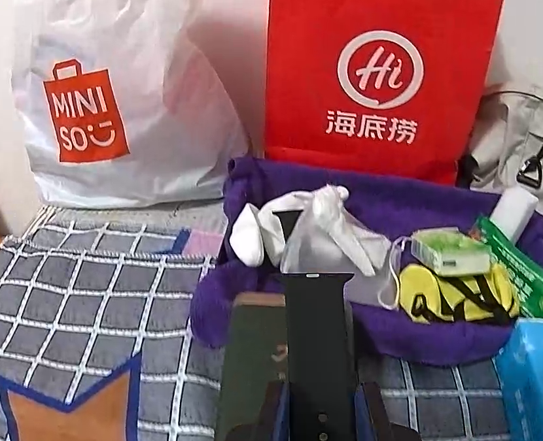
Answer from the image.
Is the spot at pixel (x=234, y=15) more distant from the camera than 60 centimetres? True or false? False
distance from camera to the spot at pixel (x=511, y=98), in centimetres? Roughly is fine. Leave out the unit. 39
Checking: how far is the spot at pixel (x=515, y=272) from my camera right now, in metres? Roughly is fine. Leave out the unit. 0.33
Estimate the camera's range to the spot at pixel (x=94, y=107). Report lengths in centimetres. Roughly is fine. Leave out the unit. 33
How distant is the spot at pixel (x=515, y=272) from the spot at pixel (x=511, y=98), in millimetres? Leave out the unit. 211
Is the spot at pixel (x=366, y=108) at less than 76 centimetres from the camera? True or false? True
